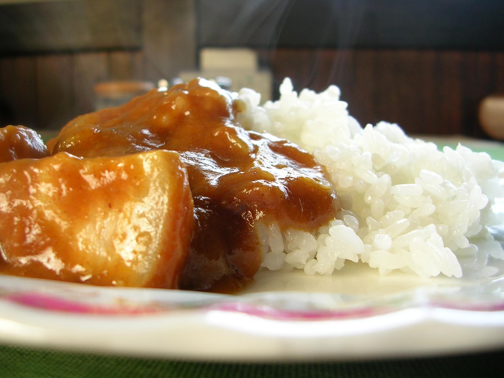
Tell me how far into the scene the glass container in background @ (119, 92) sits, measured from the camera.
33.2 in or so.

